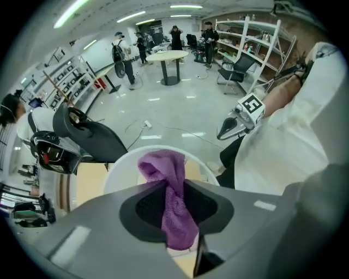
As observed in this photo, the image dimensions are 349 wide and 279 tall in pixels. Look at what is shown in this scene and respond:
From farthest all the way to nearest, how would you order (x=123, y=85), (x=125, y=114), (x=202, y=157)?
(x=123, y=85) > (x=125, y=114) > (x=202, y=157)

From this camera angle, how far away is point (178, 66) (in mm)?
1708

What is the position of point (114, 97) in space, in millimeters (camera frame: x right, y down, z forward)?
(-1845, -1314, 2065)

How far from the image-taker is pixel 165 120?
148.0cm

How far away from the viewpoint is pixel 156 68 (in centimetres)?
265.7

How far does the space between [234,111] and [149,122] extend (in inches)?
54.70

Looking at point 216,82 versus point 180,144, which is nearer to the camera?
point 180,144

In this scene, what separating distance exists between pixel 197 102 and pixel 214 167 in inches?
51.13

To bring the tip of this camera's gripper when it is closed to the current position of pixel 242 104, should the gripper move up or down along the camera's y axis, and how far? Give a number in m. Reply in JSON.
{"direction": "up", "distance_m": 0.171}

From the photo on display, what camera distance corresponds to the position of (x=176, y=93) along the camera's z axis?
5.861ft

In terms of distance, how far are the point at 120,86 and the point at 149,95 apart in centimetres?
162.1

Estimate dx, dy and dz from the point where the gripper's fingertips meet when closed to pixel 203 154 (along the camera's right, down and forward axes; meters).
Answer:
(0.423, 0.169, 1.039)

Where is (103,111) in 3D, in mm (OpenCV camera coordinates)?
(-2028, -818, 1855)

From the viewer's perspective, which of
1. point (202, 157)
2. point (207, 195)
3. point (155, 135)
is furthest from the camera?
point (155, 135)

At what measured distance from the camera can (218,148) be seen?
115.7cm

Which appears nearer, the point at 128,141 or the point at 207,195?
the point at 207,195

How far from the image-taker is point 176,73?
2.279 meters

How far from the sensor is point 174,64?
264.9 centimetres

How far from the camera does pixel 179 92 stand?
1797 millimetres

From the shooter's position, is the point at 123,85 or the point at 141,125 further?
the point at 123,85

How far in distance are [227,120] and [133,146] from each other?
4.568 feet

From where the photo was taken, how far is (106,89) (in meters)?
2.444

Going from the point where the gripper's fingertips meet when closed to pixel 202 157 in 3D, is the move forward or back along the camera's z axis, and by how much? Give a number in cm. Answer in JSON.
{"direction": "forward", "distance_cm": 102.1}

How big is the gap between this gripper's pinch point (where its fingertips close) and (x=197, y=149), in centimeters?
113.8

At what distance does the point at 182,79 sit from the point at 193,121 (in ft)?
5.250

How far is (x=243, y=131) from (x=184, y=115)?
1.322 meters

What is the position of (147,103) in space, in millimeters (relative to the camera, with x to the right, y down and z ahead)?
(-607, -826, 1739)
